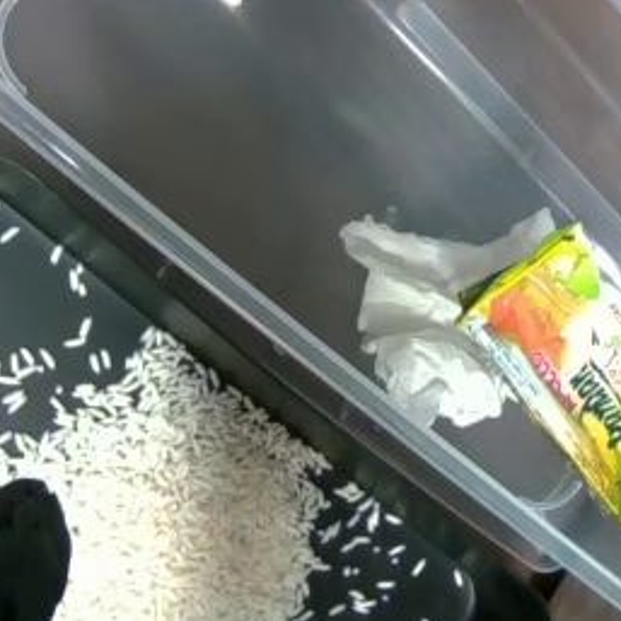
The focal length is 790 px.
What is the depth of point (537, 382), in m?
0.283
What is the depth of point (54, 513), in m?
0.096
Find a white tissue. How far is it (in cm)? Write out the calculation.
Location: (431, 363)
Endpoints: (448, 239), (456, 422)
Size in pixels = √((456 - 448)² + (422 - 239)²) = 183 px
Real size ≈ 6.5 cm
Distance from the camera = focal length · real size / size in pixels = 790 · 6.5 / 183 = 28.1 cm
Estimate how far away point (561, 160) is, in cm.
32.4
